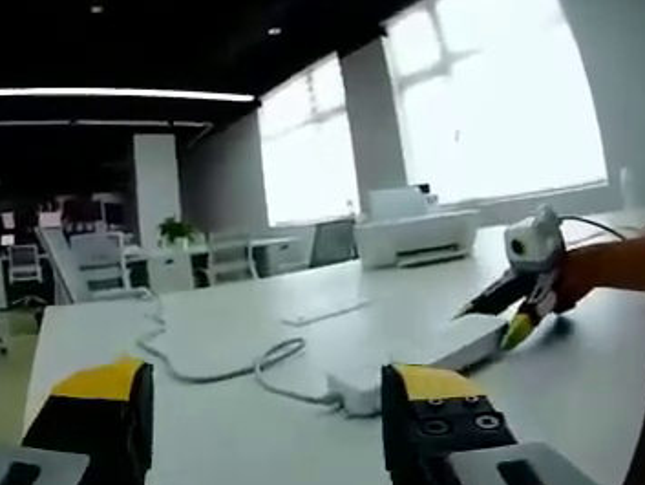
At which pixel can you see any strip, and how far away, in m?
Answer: <355, 394>, 0.34 meters
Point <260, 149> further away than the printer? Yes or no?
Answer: yes
